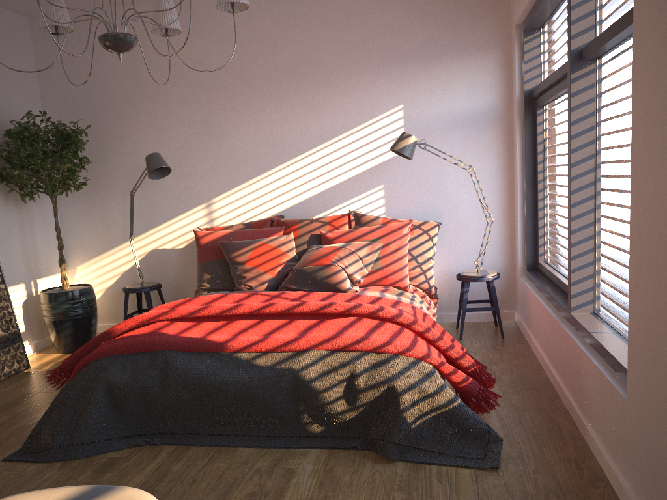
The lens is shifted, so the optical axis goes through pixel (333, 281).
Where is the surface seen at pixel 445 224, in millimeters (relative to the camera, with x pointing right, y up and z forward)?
(949, 482, 4898)

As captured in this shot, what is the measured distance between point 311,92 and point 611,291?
3054 mm

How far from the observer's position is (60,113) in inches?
208

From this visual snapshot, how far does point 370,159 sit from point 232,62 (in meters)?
1.45

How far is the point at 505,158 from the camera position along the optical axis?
4.72 meters

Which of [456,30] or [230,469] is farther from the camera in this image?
[456,30]

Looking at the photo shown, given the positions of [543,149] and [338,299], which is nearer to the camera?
[338,299]

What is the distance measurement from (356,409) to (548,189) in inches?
95.8

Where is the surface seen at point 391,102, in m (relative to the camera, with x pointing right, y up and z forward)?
(0.48, 1.49, 4.79)

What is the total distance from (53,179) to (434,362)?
347 cm

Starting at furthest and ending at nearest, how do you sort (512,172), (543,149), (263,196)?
(263,196) > (512,172) > (543,149)

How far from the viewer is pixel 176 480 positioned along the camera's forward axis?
8.59 feet

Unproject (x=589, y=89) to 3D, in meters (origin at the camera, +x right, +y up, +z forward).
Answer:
(1.31, 0.99, 2.96)

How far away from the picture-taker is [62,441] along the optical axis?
2.93 meters

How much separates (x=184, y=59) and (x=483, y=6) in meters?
2.53

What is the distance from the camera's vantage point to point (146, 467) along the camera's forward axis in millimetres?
2763

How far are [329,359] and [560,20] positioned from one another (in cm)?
263

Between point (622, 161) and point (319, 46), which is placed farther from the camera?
point (319, 46)

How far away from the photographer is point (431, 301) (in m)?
4.40

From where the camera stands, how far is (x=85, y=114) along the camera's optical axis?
524cm

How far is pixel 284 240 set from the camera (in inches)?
180

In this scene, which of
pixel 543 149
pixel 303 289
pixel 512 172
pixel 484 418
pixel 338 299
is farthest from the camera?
pixel 512 172

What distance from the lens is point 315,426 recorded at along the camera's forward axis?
2889mm
